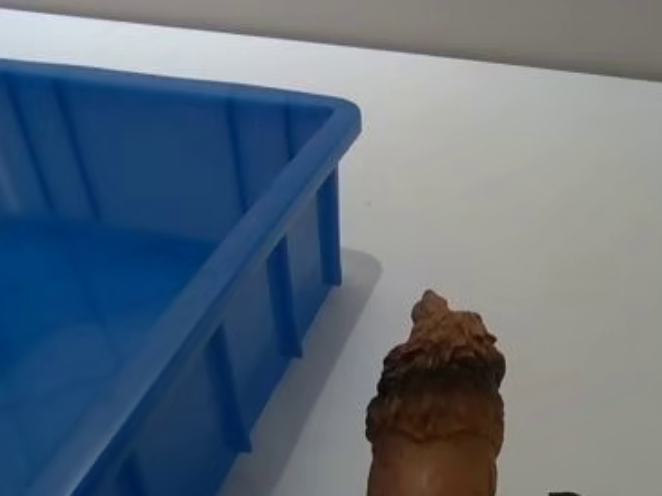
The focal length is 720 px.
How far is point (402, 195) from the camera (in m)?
0.37
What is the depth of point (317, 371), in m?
0.27
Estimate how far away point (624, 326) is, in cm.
29.1
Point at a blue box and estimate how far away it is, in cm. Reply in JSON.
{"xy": [84, 258], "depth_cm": 30.8}
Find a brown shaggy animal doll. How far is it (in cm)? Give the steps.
Position in the image: (437, 409)
Edges: (368, 480), (493, 492)
Apparent size = √((493 - 368)² + (492 - 480)²) = 126 px
True size ≈ 2.9 cm
Depth = focal length × true size / apparent size = 720 × 2.9 / 126 = 16.6 cm
